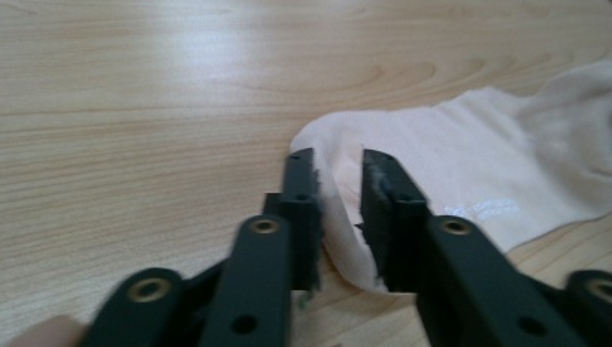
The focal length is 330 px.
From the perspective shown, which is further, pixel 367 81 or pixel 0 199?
pixel 367 81

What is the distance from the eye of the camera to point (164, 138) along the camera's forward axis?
0.414 feet

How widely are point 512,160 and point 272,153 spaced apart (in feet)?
0.428

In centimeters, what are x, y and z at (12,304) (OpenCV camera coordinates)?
(-7.7, 3.4, 8.5)

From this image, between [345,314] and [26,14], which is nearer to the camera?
[345,314]

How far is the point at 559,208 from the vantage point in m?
0.161

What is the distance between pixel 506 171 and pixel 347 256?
0.117 metres

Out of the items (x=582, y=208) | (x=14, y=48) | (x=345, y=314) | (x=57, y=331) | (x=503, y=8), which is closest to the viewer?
(x=57, y=331)

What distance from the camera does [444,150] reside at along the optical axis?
0.164 m

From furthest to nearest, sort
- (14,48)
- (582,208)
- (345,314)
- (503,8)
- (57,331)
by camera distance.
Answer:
(503,8) → (582,208) → (14,48) → (345,314) → (57,331)

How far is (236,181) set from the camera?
0.123 m

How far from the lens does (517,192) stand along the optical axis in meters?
0.160

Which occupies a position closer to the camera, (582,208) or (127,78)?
(127,78)

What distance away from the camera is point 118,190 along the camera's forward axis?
110mm

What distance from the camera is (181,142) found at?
127mm

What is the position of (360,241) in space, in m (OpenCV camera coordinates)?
(0.017, 0.021, 0.100)

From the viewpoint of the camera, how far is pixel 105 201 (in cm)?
10.6

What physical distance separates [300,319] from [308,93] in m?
0.106

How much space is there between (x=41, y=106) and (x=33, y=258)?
0.197 feet

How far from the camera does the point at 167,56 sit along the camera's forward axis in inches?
6.00

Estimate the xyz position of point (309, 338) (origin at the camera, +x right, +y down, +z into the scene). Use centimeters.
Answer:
(0.1, 5.1, 9.9)

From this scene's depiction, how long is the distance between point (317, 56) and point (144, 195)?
12.1 centimetres

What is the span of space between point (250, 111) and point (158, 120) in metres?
0.038
